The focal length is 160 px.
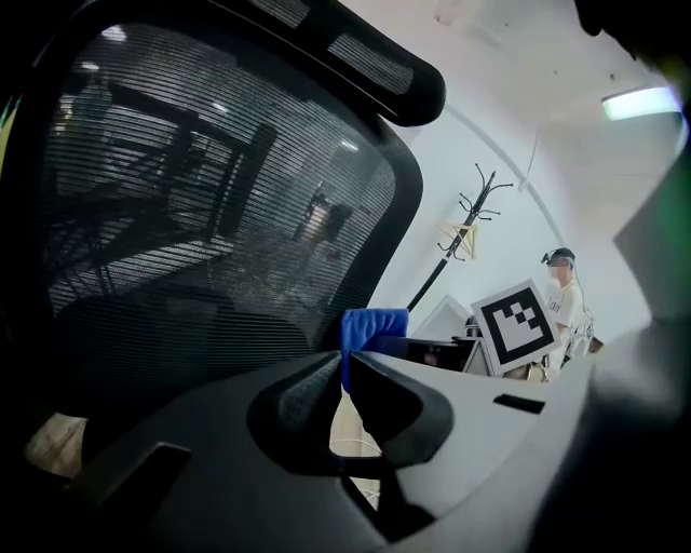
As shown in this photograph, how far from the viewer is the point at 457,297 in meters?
1.35

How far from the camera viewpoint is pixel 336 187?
0.603 ft

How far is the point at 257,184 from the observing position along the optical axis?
0.13m

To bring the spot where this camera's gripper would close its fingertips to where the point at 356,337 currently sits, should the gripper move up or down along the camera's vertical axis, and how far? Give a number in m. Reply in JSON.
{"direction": "down", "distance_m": 0.028}

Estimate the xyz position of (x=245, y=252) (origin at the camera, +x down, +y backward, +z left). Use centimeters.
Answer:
(-2.1, -14.4, 9.5)

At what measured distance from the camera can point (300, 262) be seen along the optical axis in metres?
0.18

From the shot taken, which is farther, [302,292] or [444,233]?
[444,233]

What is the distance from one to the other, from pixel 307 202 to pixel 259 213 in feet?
0.17

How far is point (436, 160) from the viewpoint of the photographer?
41.18 inches

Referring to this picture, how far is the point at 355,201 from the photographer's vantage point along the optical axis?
8.12 inches

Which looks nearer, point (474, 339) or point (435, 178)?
point (474, 339)

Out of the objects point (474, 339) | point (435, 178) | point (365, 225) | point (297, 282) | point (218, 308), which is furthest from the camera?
point (435, 178)

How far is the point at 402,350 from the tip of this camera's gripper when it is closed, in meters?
0.08

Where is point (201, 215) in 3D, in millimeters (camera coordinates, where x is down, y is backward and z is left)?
(-50, -109, 122)

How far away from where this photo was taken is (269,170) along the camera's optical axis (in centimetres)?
13.3

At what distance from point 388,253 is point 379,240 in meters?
0.03

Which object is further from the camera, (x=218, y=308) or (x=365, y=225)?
(x=365, y=225)

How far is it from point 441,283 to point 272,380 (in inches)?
61.25

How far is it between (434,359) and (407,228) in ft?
0.65

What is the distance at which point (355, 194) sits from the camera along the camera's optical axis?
0.666 feet

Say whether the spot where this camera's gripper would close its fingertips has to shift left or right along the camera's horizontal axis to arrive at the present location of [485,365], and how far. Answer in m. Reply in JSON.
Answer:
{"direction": "right", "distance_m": 0.103}

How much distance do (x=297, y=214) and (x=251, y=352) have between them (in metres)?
0.18

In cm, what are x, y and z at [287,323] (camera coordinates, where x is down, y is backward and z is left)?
(6.4, -19.9, 7.2)

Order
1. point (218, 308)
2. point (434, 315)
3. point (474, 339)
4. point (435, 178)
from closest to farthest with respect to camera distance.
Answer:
point (474, 339) → point (218, 308) → point (435, 178) → point (434, 315)

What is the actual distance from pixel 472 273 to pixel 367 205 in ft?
5.10

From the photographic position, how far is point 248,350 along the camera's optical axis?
17.4cm

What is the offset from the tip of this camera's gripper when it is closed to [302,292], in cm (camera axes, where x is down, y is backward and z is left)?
(-3.1, -8.9, 5.9)
